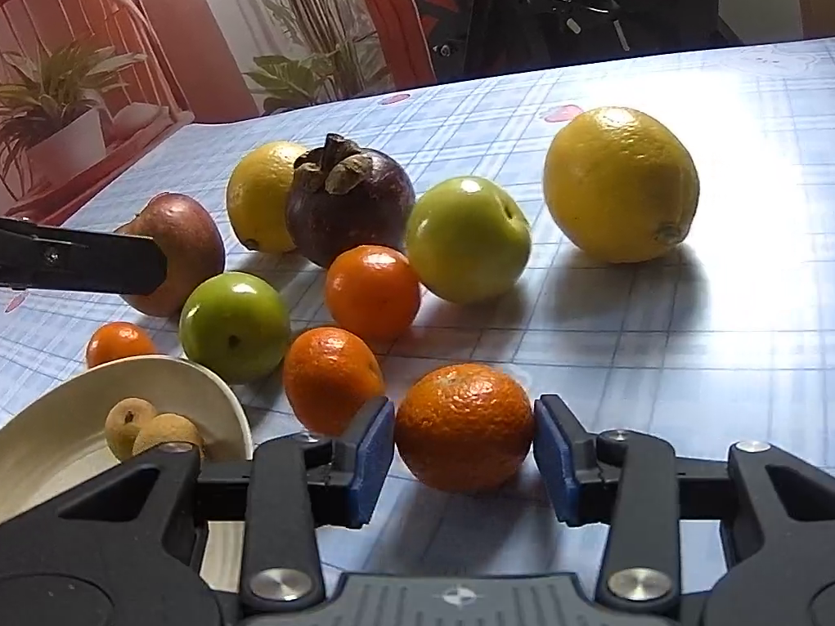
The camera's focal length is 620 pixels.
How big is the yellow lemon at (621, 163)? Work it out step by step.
Real size ≈ 5.5 cm
Edge pixels: (621, 107), (621, 262)
Apparent size = 262 - 107 = 155 px
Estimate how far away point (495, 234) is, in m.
0.212
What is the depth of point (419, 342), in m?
0.227
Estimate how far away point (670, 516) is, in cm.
7.0
